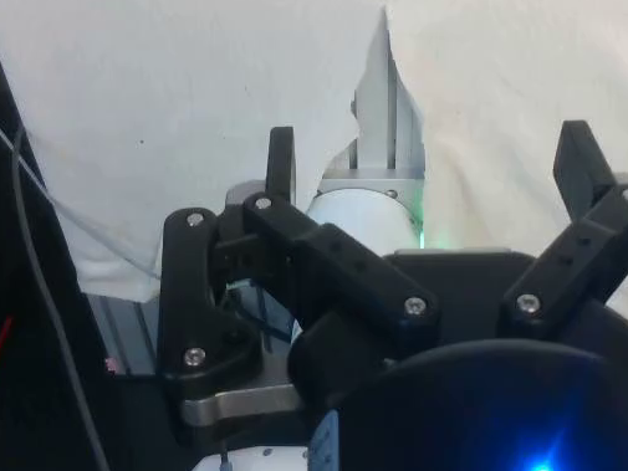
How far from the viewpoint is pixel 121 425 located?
1018 millimetres

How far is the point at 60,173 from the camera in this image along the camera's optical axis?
0.83 m

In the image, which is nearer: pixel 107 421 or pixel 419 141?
pixel 419 141

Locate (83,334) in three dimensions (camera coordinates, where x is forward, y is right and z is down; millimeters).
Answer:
(1049, -317, 137)

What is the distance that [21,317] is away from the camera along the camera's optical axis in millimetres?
1155

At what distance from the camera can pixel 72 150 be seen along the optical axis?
0.81 meters

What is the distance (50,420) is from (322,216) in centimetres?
51.8

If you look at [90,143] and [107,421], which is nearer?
[90,143]

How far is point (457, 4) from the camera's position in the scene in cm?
67.3

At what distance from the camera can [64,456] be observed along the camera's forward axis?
1.00 m

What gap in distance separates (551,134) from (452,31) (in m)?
0.15

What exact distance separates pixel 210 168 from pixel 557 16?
375 millimetres

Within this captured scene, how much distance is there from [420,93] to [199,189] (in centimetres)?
26.8

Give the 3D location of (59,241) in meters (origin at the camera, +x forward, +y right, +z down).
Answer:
(0.928, -0.309, 0.008)

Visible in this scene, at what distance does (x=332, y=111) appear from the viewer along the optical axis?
749 millimetres

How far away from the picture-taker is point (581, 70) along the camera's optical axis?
70.3 cm

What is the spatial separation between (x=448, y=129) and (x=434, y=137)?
0.60 inches

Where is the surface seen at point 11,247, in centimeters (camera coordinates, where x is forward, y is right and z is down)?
(109.2, -43.0, 1.8)

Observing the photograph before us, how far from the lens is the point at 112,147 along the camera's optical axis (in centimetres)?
80.6

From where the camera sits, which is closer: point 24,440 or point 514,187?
point 514,187

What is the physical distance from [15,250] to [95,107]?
0.41 meters
